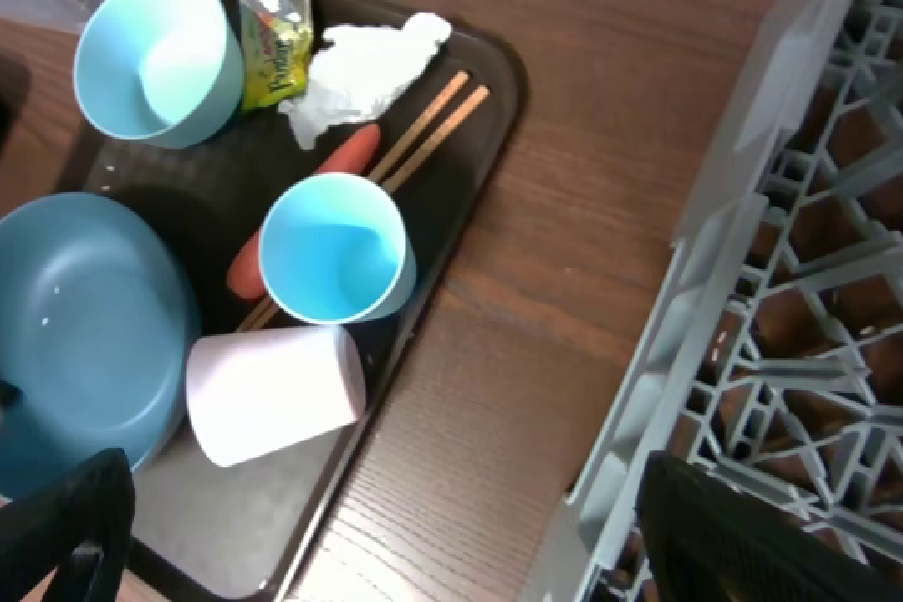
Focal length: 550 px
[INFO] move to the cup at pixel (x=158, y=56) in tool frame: left by 6.9 inches, then up by 2.7 inches, then forward by 14.2 inches
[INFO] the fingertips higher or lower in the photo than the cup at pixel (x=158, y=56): lower
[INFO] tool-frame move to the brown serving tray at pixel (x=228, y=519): left by 4.3 inches, then down by 8.1 inches, then forward by 7.4 inches
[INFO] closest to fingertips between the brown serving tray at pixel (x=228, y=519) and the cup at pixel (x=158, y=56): the brown serving tray
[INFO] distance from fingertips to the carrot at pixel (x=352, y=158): 10.9 inches
